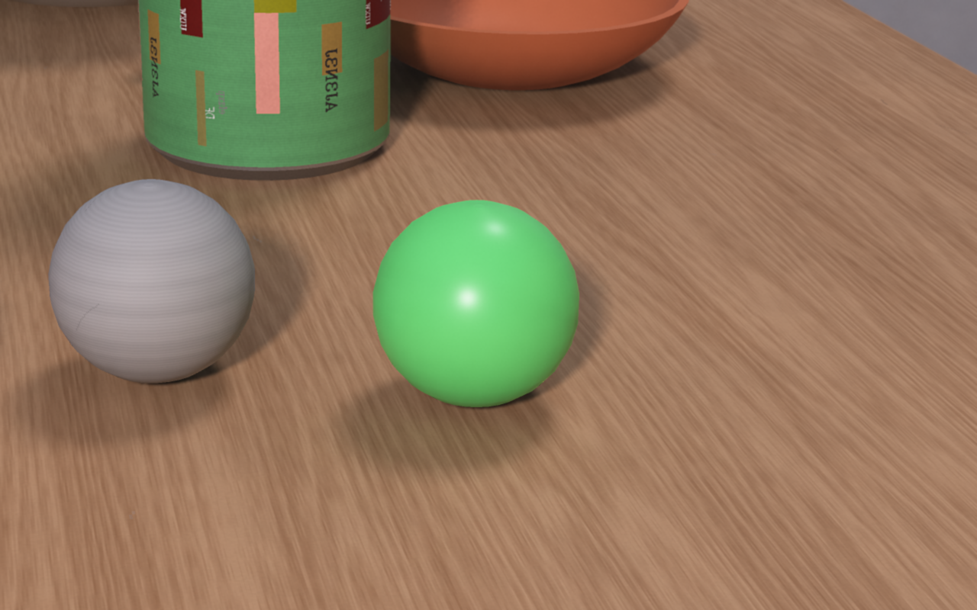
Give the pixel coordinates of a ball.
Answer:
[475,303]

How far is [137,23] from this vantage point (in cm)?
62.9

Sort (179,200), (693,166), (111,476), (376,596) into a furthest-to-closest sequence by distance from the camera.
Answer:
(693,166) → (179,200) → (111,476) → (376,596)

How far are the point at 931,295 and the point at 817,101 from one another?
0.153 meters

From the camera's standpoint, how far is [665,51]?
614 millimetres

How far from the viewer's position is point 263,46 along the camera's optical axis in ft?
1.533

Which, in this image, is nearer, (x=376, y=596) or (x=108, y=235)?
(x=376, y=596)

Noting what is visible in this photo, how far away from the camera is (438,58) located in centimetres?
54.6

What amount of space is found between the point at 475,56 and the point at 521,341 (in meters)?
0.209

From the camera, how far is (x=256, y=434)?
0.352 meters

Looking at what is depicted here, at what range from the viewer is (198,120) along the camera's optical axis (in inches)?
18.82

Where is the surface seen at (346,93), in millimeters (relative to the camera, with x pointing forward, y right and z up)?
(482, -36, 54)

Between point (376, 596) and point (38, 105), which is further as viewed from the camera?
point (38, 105)

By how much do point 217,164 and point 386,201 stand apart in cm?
4.6

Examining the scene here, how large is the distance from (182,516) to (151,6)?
19.4cm

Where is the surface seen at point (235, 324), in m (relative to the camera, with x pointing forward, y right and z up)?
(0.362, -0.049, -0.004)

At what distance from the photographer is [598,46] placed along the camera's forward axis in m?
0.541

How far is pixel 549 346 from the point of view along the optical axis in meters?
0.350
